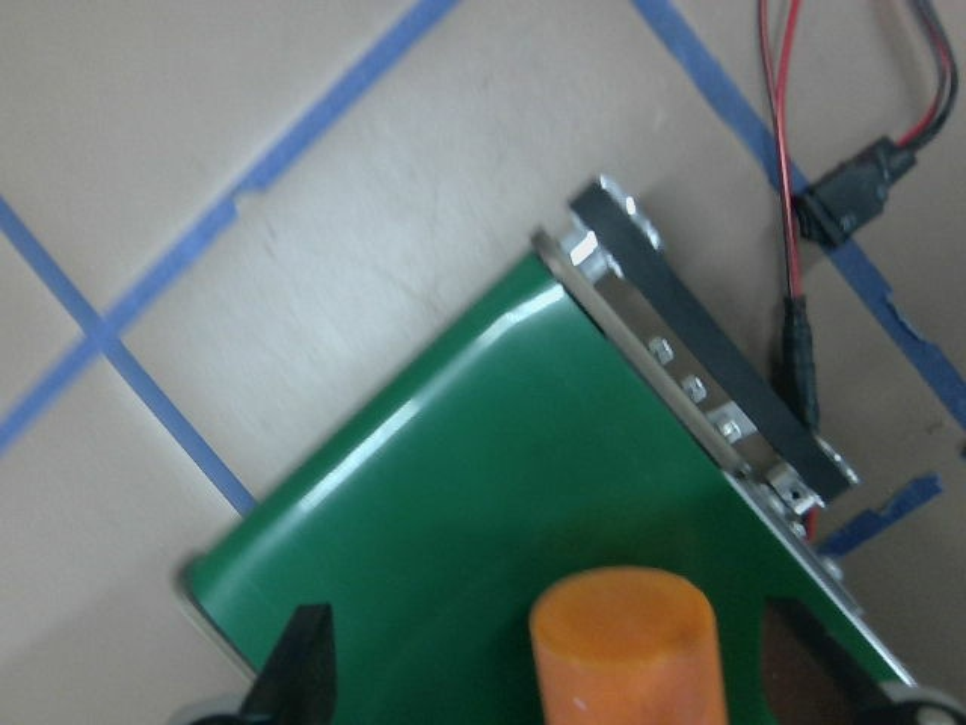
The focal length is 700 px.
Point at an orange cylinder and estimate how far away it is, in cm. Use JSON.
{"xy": [625, 635], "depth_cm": 16.9}
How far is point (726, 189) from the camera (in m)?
0.243
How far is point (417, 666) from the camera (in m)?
0.209
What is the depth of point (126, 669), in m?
0.313
